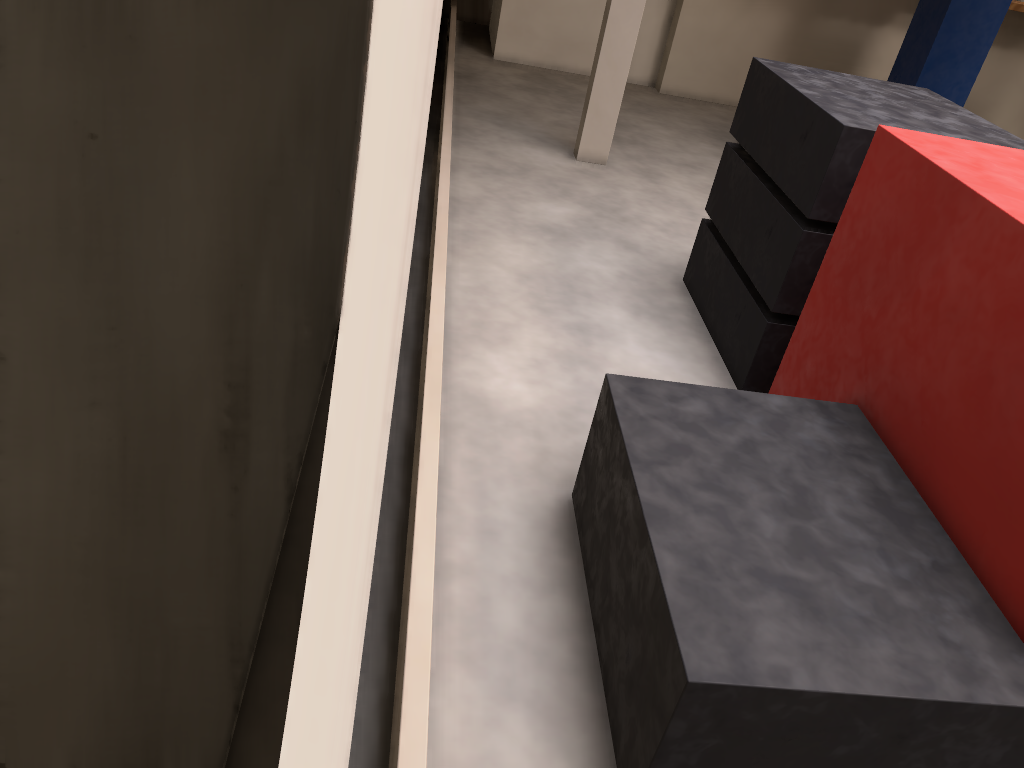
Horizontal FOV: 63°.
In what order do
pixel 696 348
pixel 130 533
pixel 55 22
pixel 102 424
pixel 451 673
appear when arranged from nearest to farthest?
pixel 55 22 < pixel 102 424 < pixel 130 533 < pixel 451 673 < pixel 696 348

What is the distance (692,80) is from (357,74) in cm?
273.4

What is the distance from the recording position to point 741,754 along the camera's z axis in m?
0.785

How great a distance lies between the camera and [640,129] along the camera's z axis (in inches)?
123.93

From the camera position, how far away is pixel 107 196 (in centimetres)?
33.1

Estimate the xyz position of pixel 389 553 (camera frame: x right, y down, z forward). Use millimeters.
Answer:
(-160, 221, 1090)

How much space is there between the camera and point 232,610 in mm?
757

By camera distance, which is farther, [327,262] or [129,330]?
[327,262]

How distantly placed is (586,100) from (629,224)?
579 millimetres

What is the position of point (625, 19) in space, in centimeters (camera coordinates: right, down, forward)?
(33.3, -106.9, 245.0)

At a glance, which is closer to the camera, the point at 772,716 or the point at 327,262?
the point at 772,716

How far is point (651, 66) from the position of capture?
377.1 cm

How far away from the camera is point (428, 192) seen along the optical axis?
2.207 metres

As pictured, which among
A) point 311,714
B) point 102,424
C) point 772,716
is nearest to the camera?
point 311,714

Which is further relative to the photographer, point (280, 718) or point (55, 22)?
point (280, 718)

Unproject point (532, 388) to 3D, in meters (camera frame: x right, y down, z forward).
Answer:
(0.037, 0.008, 1.488)

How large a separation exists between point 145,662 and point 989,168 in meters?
1.142

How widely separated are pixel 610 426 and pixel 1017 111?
3.791 metres

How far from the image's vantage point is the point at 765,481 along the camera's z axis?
3.255 feet

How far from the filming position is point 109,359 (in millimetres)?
356

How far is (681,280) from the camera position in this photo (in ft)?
6.606

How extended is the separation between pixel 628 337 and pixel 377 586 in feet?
2.832

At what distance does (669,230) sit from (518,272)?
602mm
